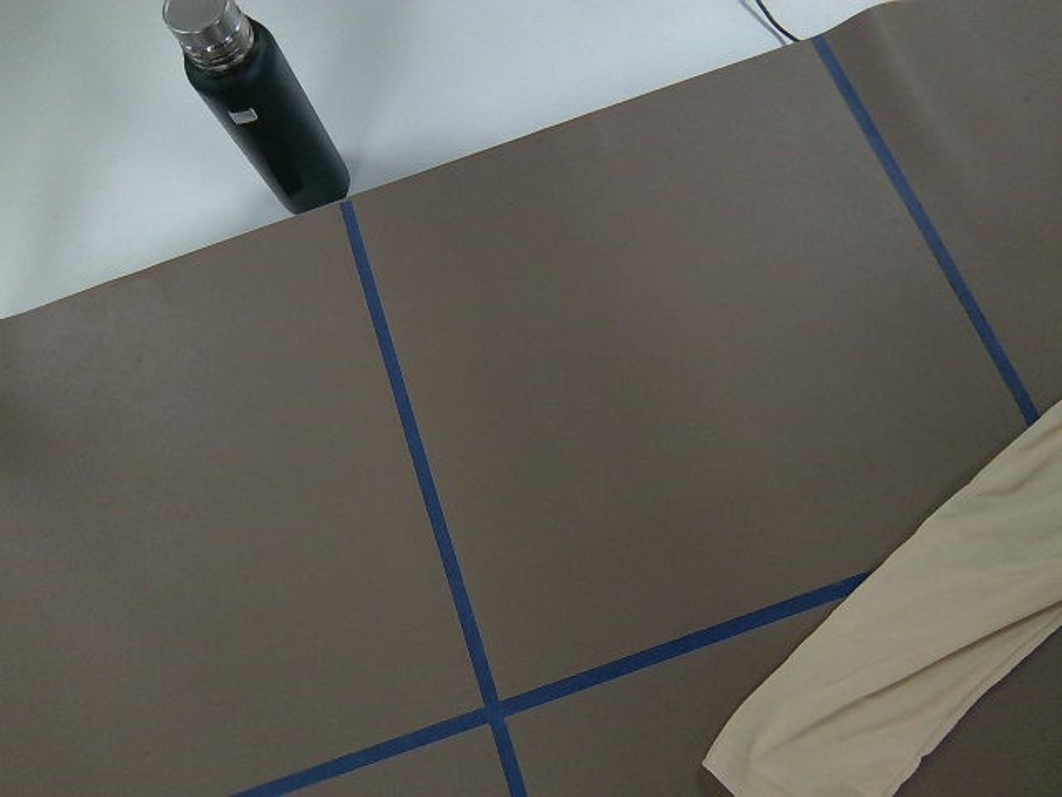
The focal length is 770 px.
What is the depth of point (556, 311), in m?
0.57
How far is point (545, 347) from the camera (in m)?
0.56
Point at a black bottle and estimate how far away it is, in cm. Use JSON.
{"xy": [261, 112], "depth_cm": 57.9}
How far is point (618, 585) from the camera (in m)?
0.51
